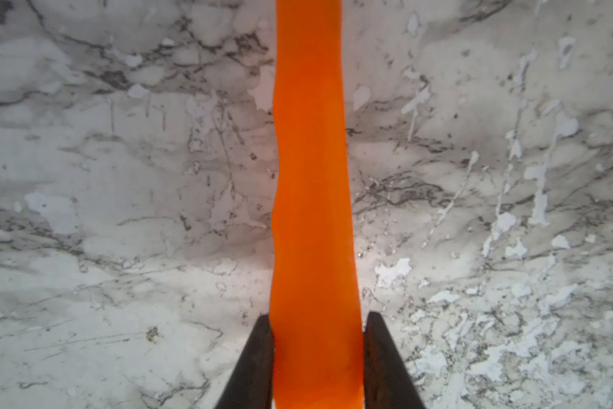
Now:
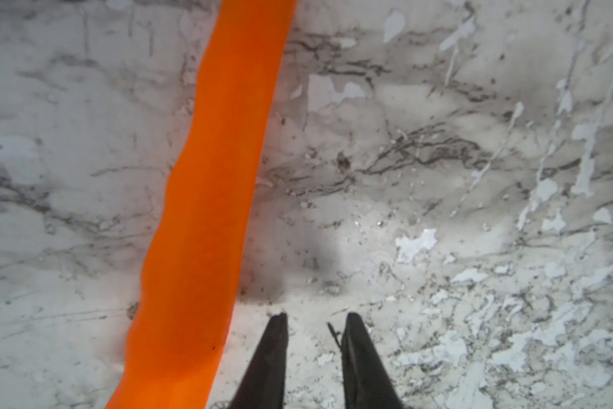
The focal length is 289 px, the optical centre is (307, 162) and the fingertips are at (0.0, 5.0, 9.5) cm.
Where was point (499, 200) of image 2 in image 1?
[464, 232]
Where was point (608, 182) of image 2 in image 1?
[561, 213]
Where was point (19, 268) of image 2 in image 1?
[57, 301]
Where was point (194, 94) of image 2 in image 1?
[200, 157]
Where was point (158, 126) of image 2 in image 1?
[170, 184]
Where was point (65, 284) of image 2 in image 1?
[95, 313]
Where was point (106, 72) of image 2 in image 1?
[128, 144]
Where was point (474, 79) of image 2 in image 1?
[433, 134]
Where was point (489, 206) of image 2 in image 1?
[456, 237]
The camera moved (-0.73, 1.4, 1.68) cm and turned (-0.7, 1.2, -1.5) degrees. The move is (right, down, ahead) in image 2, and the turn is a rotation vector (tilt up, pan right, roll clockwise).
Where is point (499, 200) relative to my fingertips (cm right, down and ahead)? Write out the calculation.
Same point in image 1: (464, 232)
Lens distortion: small
With the camera's turn undone = (464, 232) rotated by (0.7, -1.2, 1.5) degrees = (454, 231)
Parallax in x = 454 − 499 = -45 px
Pixels from centre = 454 − 307 = 147 px
Depth = (focal length × move right − pixels from centre × move ahead) ÷ parallax = (289 × (-0.73) − 147 × 1.68) ÷ (-45) = (-210.97 − 246.96) ÷ (-45) = -457.93 ÷ (-45) = 10.2 cm
Right of the camera = (x − centre x) × depth ÷ focal length = (499 − 307) × 10.2 ÷ 289 = 6.8 cm
Down from the camera = (y − centre y) × depth ÷ focal length = (200 − 162) × 10.2 ÷ 289 = 1.3 cm
Offset = (right, down, depth) − fingertips = (6.8, 1.3, 10.2) − (0.0, 5.0, 9.5) = (6.8, -3.7, 0.7) cm
Between the fingers? no
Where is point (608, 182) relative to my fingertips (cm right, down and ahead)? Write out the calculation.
Same point in image 1: (561, 213)
Lens distortion: small
With the camera's turn undone = (561, 213) rotated by (0.7, -1.2, 1.5) degrees = (549, 215)
Parallax in x = 549 − 608 = -59 px
Pixels from centre = 549 − 307 = 242 px
Depth = (focal length × move right − pixels from centre × move ahead) ÷ parallax = (289 × (-0.73) − 242 × 1.68) ÷ (-59) = (-210.97 − 406.56) ÷ (-59) = -617.53 ÷ (-59) = 10.5 cm
Right of the camera = (x − centre x) × depth ÷ focal length = (608 − 307) × 10.5 ÷ 289 = 10.9 cm
Down from the camera = (y − centre y) × depth ÷ focal length = (182 − 162) × 10.5 ÷ 289 = 0.7 cm
Offset = (right, down, depth) − fingertips = (10.9, 0.7, 10.5) − (0.0, 5.0, 9.5) = (10.9, -4.3, 1.0) cm
Between the fingers? no
